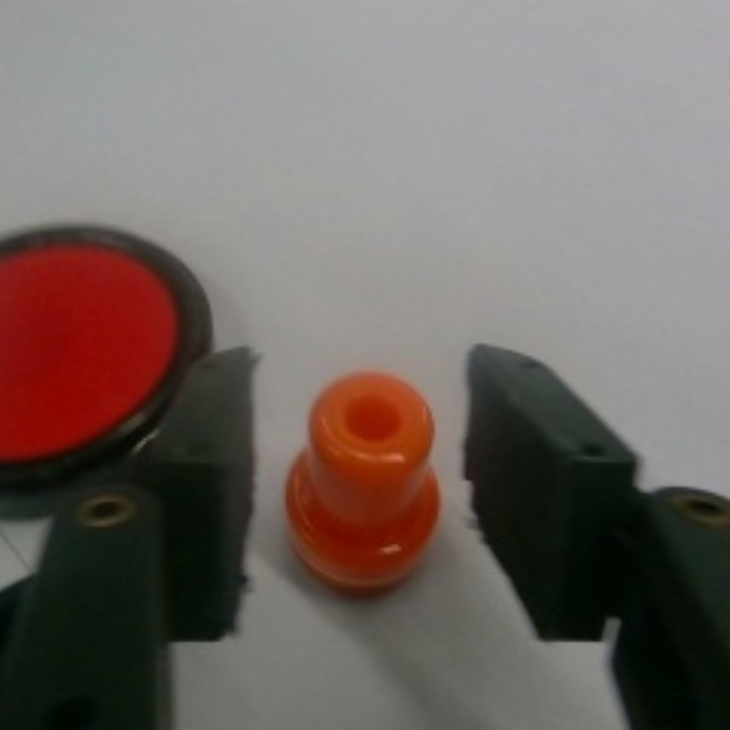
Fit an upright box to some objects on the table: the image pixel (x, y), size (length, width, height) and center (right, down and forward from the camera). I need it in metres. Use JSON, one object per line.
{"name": "orange plastic peg", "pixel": [363, 500], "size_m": [0.023, 0.022, 0.034], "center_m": [0.000, 0.022, 0.106]}

